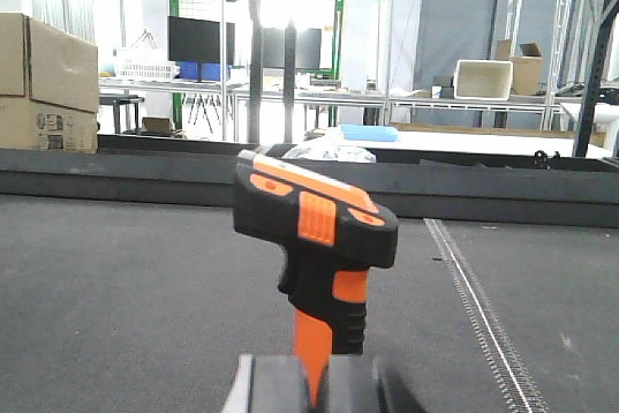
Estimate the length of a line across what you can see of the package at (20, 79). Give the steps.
True size ≈ 21.3 cm
Edges: (17, 148), (23, 17)
Apparent size = sqrt((23 - 17)^2 + (148 - 17)^2) = 131 px
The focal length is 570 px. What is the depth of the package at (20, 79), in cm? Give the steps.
Distance = focal length * true size / apparent size = 570 * 21.3 / 131 = 92.7 cm
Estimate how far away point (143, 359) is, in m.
0.475
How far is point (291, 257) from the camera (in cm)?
34.3
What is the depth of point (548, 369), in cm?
48.7
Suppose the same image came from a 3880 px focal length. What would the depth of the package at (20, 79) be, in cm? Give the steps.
Distance = focal length * true size / apparent size = 3880 * 21.3 / 131 = 630.9 cm
